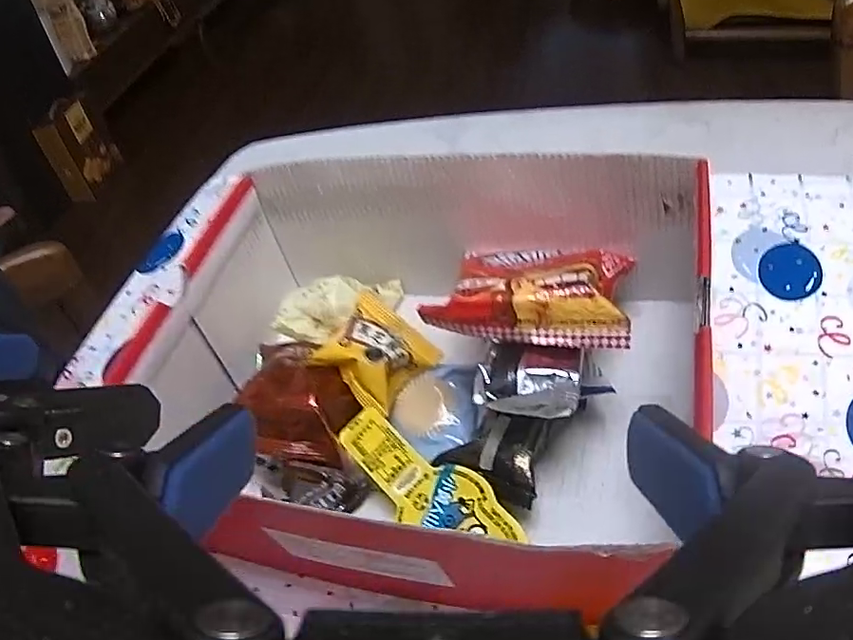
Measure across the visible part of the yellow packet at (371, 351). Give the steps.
Physical span ≈ 4.6 cm
Endpoints: (342, 328), (408, 381)
Span in pixels = √((408 - 342)² + (381 - 328)²) = 85 px
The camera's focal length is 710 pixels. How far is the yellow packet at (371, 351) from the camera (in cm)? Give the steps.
Distance = focal length × physical span / span in pixels = 710 × 4.6 / 85 = 38.4 cm
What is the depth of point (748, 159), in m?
0.503
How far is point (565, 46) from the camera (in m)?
2.228
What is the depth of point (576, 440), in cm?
36.5
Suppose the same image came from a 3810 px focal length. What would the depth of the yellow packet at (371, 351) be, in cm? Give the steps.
Distance = focal length × physical span / span in pixels = 3810 × 4.6 / 85 = 206.2 cm
